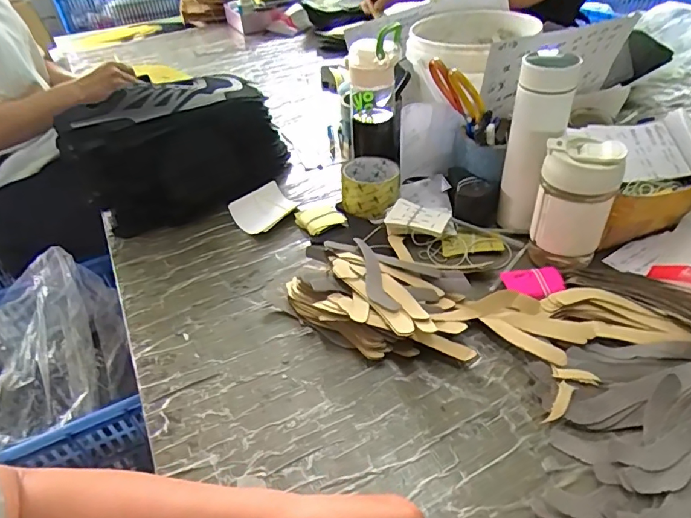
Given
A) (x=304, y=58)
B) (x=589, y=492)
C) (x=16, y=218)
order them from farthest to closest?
(x=304, y=58), (x=16, y=218), (x=589, y=492)

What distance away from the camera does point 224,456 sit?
0.429 m

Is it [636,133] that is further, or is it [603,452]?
[636,133]

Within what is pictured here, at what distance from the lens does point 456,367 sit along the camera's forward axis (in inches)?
19.24

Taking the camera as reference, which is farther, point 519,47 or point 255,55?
point 255,55

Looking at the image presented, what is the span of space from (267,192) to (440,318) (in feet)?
1.183

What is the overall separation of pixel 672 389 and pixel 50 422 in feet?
2.741

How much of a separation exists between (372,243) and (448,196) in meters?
0.145

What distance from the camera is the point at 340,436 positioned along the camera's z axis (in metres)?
0.436

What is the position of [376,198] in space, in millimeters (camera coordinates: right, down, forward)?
(43, -85, 670)

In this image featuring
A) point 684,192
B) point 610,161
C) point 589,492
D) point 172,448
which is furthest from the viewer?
point 684,192

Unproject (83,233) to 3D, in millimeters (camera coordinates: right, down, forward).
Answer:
(-567, -55, 1018)

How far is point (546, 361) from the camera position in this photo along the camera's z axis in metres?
0.467

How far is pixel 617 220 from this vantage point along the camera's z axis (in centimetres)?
57.2

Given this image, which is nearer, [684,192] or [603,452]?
[603,452]

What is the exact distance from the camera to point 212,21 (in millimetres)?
1649

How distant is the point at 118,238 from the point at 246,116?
0.905 ft

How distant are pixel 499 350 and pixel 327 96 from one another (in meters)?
0.771

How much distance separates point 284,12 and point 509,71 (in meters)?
0.940

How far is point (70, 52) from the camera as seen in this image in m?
1.761

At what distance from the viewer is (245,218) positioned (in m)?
0.715

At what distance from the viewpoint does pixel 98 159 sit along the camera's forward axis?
702 millimetres

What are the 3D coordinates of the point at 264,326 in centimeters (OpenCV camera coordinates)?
(-9.5, 7.9, 54.9)
